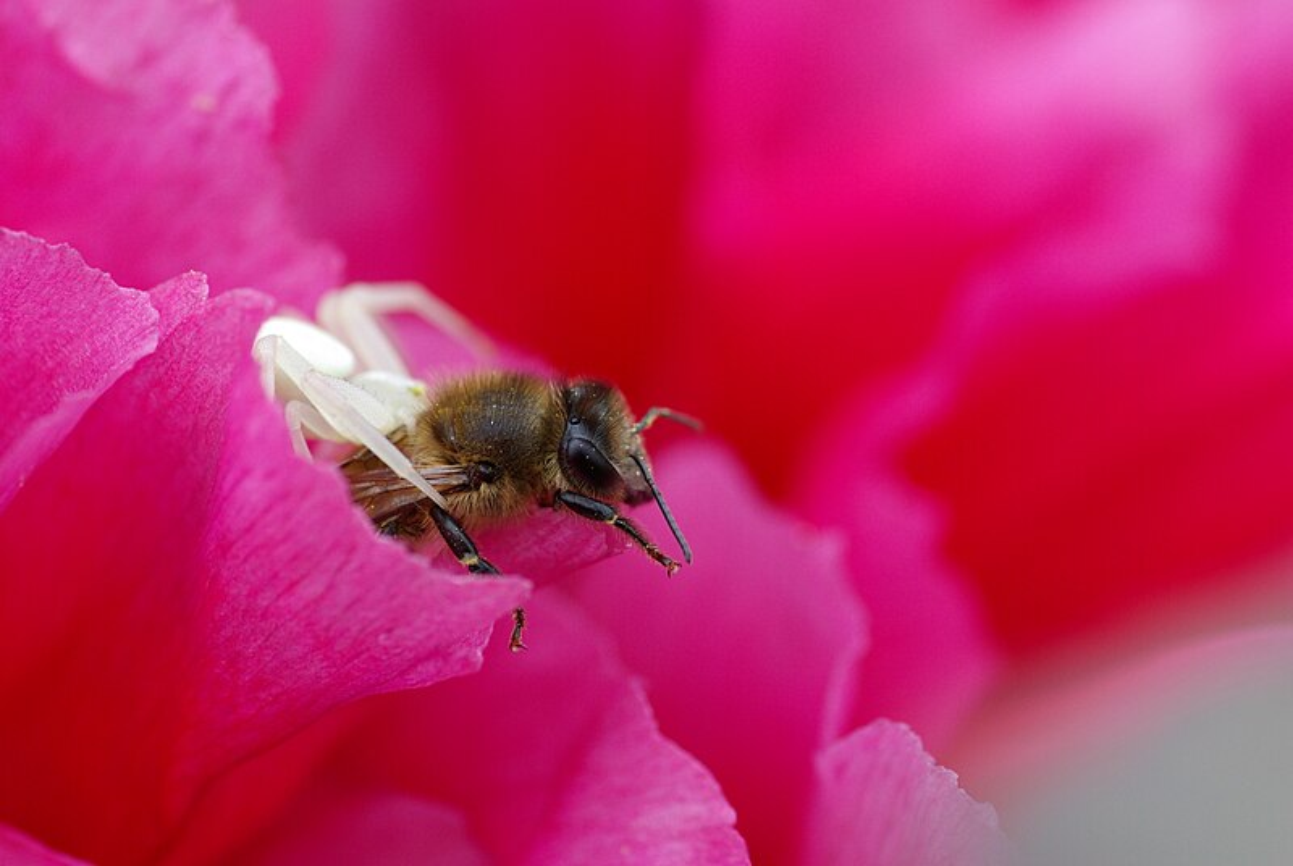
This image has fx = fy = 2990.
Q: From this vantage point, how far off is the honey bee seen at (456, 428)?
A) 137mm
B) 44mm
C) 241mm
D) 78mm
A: D) 78mm
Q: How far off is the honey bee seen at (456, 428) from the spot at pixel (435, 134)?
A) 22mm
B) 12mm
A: B) 12mm
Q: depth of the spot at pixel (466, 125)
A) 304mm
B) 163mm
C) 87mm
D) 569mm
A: C) 87mm
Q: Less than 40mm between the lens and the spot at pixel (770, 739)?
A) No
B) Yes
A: A) No
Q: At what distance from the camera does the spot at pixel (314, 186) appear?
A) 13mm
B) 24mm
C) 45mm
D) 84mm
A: D) 84mm
